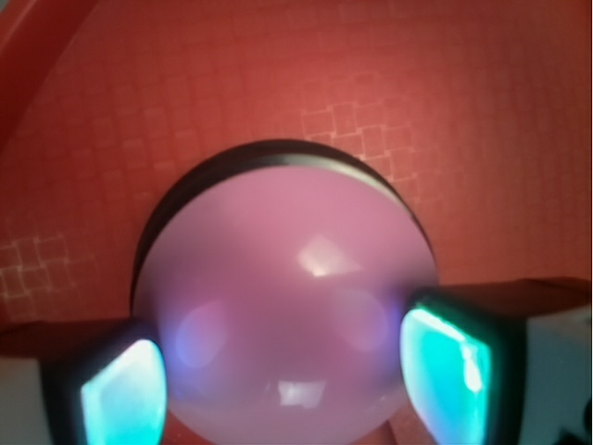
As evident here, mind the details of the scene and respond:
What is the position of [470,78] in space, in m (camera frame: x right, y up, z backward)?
(0.060, 0.047, -0.093)

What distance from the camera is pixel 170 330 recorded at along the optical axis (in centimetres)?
6.5

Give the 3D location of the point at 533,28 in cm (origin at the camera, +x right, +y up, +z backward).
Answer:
(8.6, 6.8, -9.2)

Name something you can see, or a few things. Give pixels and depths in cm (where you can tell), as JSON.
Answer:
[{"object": "textured tray", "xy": [464, 93], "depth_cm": 9.3}, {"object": "pink button", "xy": [287, 278]}]

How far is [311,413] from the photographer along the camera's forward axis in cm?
6.8

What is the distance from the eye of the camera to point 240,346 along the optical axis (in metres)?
0.065

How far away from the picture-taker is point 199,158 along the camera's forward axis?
0.299ft

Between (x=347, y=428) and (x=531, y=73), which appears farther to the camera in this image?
(x=531, y=73)

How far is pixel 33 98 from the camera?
8.5 cm

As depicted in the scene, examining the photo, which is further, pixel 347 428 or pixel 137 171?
pixel 137 171

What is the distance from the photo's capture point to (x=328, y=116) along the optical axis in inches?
3.61

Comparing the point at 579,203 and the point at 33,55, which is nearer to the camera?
the point at 33,55

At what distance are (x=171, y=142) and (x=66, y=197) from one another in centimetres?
3.7

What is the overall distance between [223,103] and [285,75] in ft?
0.066

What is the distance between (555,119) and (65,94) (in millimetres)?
159

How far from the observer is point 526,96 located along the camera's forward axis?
9.4 cm

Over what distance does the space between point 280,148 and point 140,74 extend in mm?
48

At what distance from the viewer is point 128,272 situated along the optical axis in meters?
0.094
